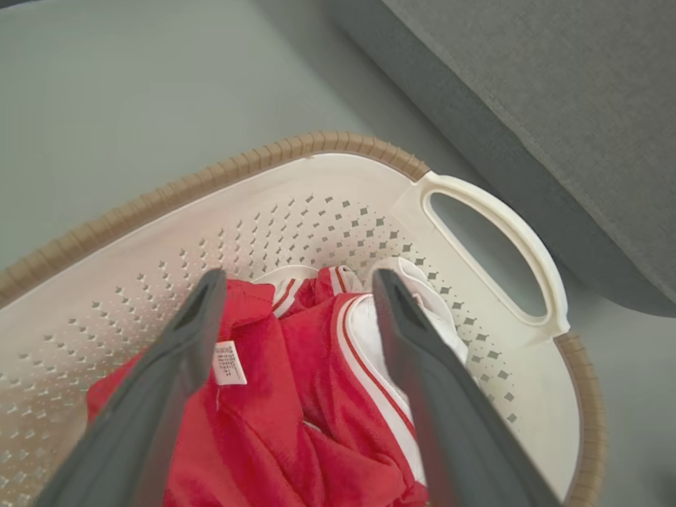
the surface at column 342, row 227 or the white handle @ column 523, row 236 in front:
The white handle @ column 523, row 236
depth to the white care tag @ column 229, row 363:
8.1 inches
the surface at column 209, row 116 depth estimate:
13.8 inches
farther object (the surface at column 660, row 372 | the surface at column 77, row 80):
The surface at column 660, row 372
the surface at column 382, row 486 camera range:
7.4 inches
